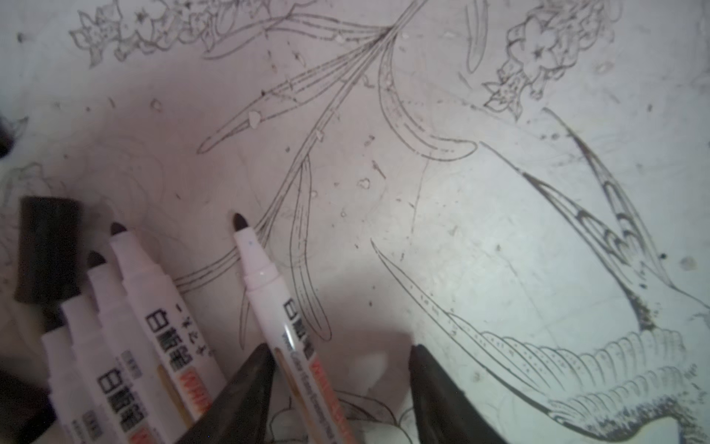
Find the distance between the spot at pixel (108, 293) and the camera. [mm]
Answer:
88
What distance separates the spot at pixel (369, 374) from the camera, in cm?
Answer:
9.7
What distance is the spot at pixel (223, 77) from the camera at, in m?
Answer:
0.092
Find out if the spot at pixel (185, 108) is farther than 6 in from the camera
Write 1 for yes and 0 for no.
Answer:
0
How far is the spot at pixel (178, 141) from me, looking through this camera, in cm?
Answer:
9.4
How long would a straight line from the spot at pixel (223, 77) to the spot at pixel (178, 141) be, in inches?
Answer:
1.1
